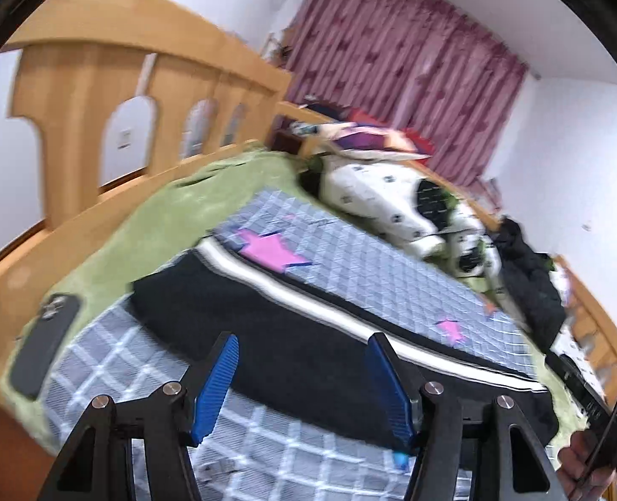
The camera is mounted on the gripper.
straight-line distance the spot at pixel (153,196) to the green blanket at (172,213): 2.3 in.
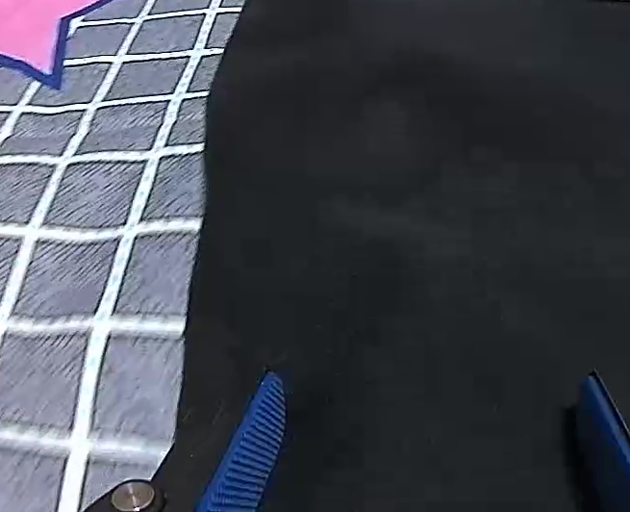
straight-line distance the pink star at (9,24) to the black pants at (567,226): 12.9 in.
